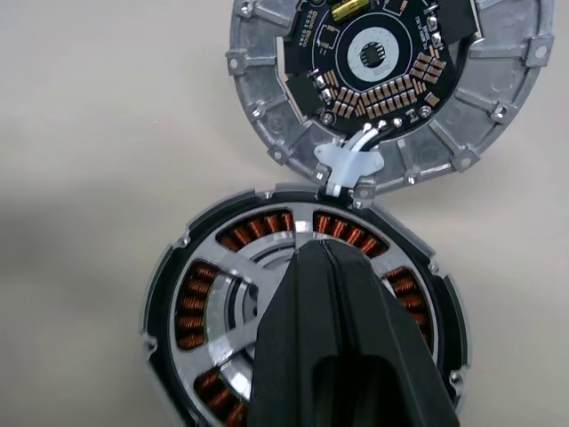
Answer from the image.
I want to know how far the spoked rotor at (239, 293) is from the camera. Answer in inches. -> 4.1 inches
I want to know how far the spot at pixel (445, 296) is from the camera. Answer in inches. -> 4.3 inches
I want to know how far the spot at pixel (281, 22) is from the camera. Answer in inches. -> 4.2 inches
I want to know how far the spot at pixel (325, 232) is from the camera. Answer in inches. -> 4.5 inches
I want to know how far the spot at pixel (204, 334) is from the camera. Answer in inches. -> 3.9 inches
I want to know how far the spot at pixel (435, 53) is from the camera. Answer in inches. -> 4.1 inches
Report the depth value at the spot at pixel (288, 63). Answer in inches. -> 4.5 inches
What distance separates the spot at pixel (329, 277) from the camera, in inches? -> 3.0 inches
